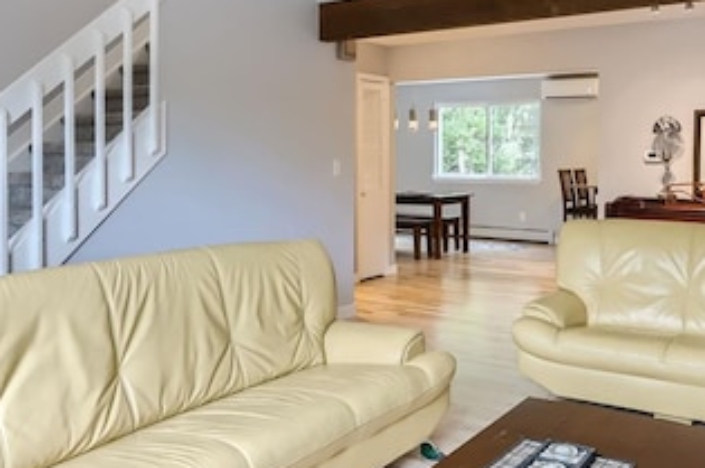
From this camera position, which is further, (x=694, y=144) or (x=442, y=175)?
(x=442, y=175)

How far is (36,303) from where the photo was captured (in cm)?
250

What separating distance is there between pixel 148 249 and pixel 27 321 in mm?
2116

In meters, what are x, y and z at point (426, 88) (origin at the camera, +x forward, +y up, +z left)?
(11.33, 2.23, -1.14)

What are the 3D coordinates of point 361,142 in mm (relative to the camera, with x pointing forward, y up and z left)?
(7292, 902, -93)

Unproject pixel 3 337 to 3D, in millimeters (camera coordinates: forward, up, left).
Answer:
(2376, -300, 1046)

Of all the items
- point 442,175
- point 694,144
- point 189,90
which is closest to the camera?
point 189,90

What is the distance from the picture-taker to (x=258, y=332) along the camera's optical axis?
3.14m

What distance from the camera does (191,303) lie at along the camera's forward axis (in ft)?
9.74

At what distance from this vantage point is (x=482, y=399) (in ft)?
13.2

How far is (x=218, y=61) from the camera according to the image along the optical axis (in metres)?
4.83

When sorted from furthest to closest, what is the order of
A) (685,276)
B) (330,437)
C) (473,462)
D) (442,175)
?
(442,175)
(685,276)
(330,437)
(473,462)

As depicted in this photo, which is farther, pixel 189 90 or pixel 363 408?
pixel 189 90

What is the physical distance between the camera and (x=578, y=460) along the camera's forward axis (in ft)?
6.78

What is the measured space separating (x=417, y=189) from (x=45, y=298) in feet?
31.3

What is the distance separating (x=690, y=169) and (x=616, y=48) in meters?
1.25

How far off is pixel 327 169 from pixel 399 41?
2.09 m

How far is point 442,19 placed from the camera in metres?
4.87

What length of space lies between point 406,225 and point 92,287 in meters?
6.27

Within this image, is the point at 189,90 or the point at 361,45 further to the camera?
the point at 361,45

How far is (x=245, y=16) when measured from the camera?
196 inches

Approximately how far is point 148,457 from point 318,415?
22.4 inches

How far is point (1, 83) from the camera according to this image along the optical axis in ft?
16.0
